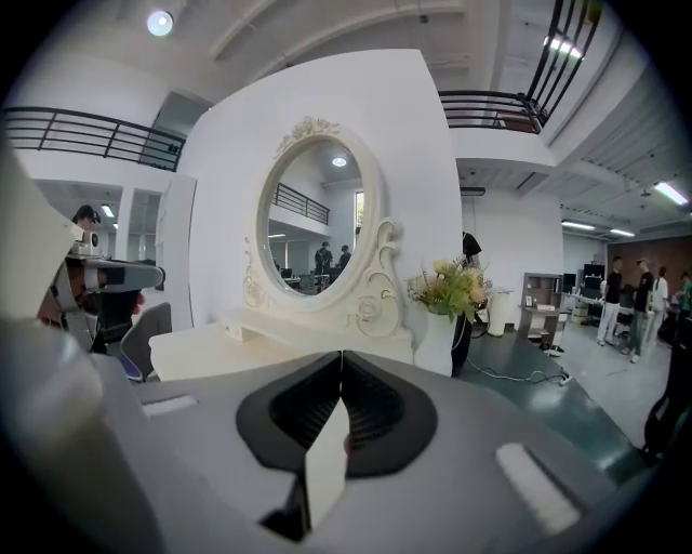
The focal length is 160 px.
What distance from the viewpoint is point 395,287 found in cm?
44.1

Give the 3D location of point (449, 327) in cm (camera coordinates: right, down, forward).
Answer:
(25.3, 13.3, 34.6)

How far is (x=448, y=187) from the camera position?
40.0 centimetres

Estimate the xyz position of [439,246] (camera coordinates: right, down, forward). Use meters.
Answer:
(0.266, -0.074, 0.418)

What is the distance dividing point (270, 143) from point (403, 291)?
3.015 feet

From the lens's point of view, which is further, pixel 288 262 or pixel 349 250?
pixel 288 262

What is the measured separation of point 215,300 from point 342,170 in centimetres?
108.6

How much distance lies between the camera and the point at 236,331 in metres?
0.595

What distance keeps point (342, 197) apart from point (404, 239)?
0.927 ft

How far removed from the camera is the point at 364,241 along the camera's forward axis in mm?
451

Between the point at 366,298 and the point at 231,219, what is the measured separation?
85.7 cm

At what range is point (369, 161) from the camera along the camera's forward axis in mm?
445

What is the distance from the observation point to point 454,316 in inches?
13.35

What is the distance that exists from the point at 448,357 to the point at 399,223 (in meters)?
0.386

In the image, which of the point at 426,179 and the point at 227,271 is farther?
the point at 227,271

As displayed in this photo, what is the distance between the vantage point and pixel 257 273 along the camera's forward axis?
66.6 cm

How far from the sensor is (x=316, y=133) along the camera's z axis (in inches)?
20.66

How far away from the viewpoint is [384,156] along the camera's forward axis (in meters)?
0.463

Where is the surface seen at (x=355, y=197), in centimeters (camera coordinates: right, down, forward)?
(3.7, -26.1, 53.9)

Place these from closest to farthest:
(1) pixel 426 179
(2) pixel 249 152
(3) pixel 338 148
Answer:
(1) pixel 426 179 → (3) pixel 338 148 → (2) pixel 249 152

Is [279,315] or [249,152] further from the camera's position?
[249,152]

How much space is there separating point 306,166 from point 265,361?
78.0 centimetres

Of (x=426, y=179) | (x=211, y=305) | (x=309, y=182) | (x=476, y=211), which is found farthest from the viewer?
(x=476, y=211)
